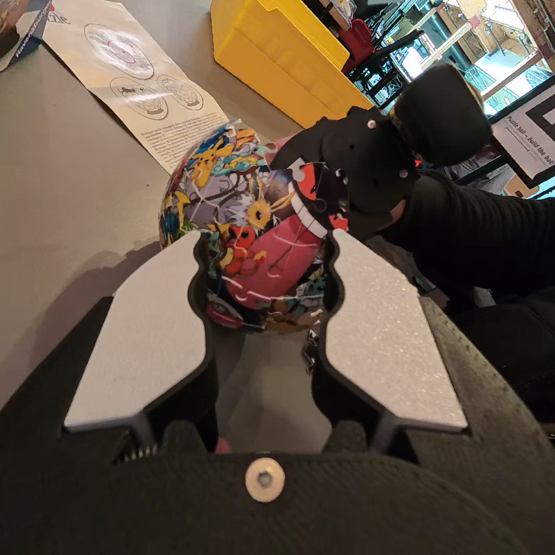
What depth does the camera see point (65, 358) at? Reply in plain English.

The depth of point (65, 358) is 72 millimeters.

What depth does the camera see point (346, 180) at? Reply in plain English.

The depth of point (346, 180) is 220 millimeters.

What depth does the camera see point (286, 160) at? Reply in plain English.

The depth of point (286, 160) is 217 millimeters.

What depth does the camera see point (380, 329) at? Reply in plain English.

The depth of point (380, 329) is 82 millimeters.

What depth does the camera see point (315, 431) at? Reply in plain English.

The depth of point (315, 431) is 237 millimeters.

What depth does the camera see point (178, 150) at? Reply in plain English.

The depth of point (178, 150) is 279 millimeters.

